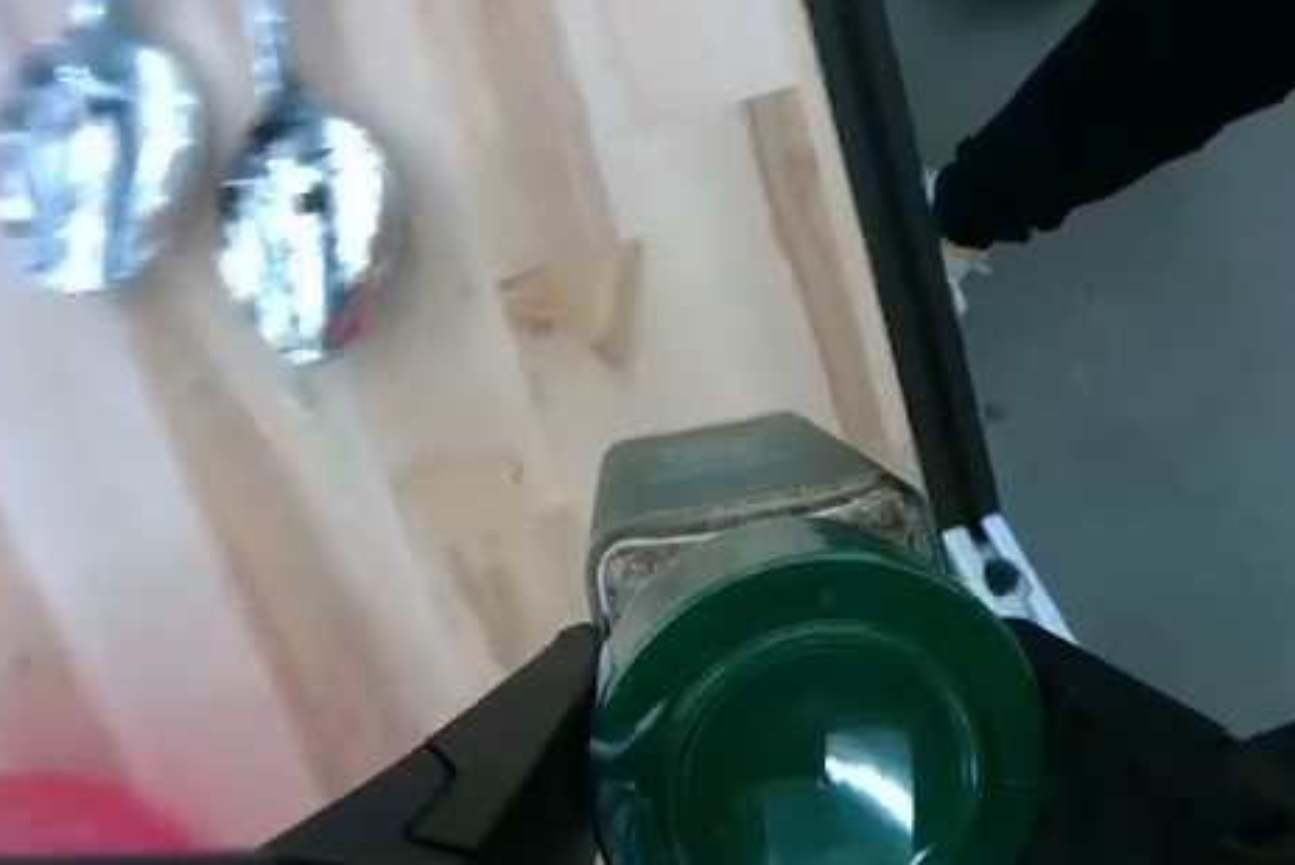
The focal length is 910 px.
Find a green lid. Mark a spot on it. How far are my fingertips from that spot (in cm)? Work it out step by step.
Where the fingertips would meet: at (793, 662), depth ≈ 11.0 cm
Green lid: at (818, 746), depth ≈ 8.6 cm
Ahead = object depth - fingertip depth = 8.6 - 11.0 = -2.4 cm
Right of the fingertips ≈ 0.0 cm
Down from the fingertips ≈ 0.4 cm
Distance = √(ahead² + right² + down²) = √((-2.4)² + 0.0² + 0.4²) = 2.4 cm
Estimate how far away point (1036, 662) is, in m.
0.092
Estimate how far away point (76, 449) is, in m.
0.224
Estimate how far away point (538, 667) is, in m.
0.093
